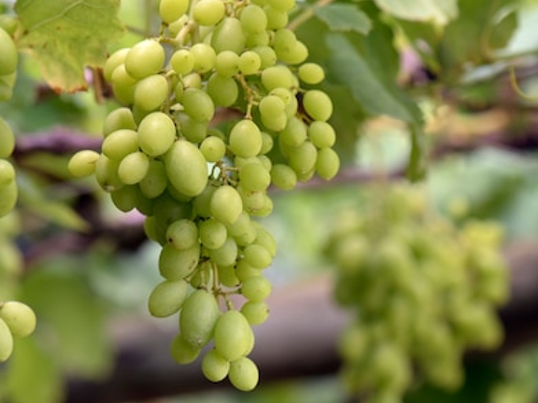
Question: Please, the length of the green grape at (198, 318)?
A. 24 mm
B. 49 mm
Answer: A

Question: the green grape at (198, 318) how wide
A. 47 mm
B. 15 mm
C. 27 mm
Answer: B

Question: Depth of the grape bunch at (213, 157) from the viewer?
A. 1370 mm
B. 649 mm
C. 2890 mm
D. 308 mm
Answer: B

